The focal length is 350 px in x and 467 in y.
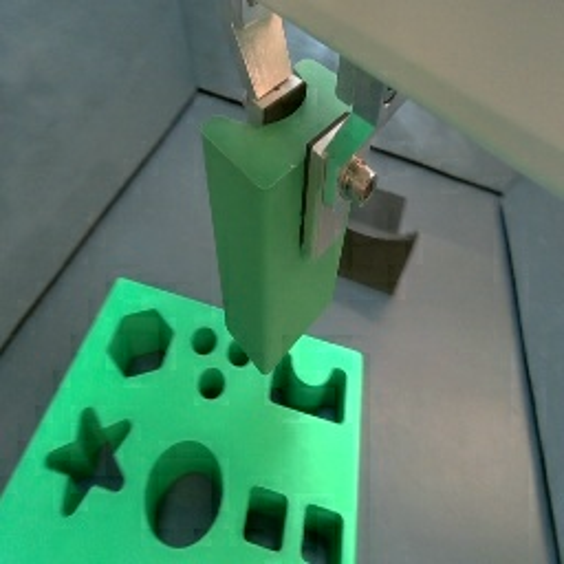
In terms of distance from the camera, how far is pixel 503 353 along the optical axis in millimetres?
380

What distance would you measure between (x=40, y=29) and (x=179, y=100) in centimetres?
24.4

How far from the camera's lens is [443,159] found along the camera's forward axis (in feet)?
1.78

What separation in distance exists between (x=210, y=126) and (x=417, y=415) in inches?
11.63

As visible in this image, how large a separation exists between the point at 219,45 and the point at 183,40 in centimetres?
5.7

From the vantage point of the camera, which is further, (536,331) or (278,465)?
(536,331)

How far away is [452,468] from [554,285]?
0.20 metres

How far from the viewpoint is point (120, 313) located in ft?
0.97

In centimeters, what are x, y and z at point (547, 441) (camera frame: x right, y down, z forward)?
(25.6, 11.1, 32.1)

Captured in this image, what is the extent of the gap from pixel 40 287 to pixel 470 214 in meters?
0.56

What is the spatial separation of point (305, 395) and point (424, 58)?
252 millimetres

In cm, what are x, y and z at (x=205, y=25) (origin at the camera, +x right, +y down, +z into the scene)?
(-11.3, -31.7, 55.7)

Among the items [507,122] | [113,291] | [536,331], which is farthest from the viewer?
[536,331]

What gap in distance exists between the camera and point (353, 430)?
0.872ft

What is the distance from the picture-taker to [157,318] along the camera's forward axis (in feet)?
1.01

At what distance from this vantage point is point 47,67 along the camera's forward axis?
1.118 feet

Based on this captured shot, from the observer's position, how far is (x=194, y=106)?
0.58 meters

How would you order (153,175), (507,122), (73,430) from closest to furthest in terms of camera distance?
(507,122) → (73,430) → (153,175)

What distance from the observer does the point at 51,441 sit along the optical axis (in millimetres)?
237

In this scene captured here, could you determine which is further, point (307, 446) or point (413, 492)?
point (413, 492)

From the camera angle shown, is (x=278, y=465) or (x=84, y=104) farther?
(x=84, y=104)

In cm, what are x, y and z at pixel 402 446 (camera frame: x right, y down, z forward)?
(11.6, 11.1, 31.5)

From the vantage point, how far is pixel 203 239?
42.2 cm
